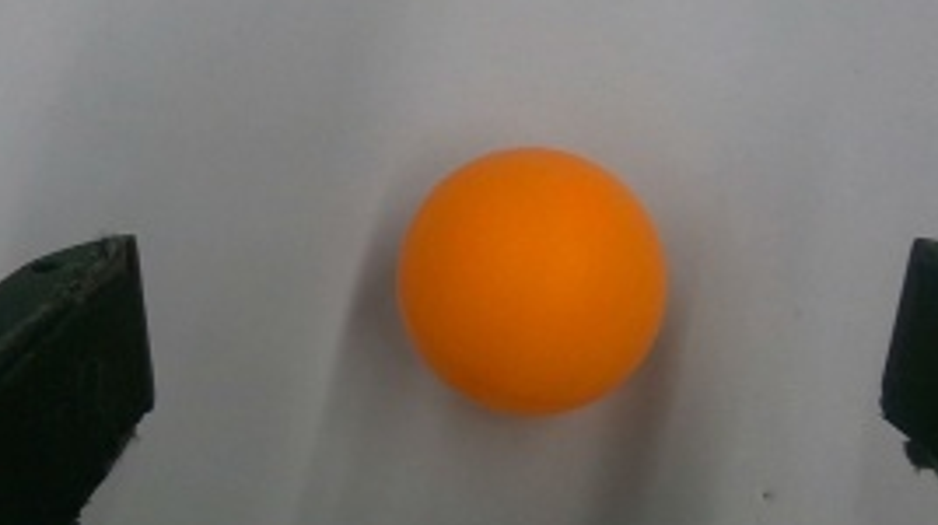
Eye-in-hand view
Width-wise, the orange ball comes in at 0.038 m.
The camera is separated from the orange ball by 0.102 m.
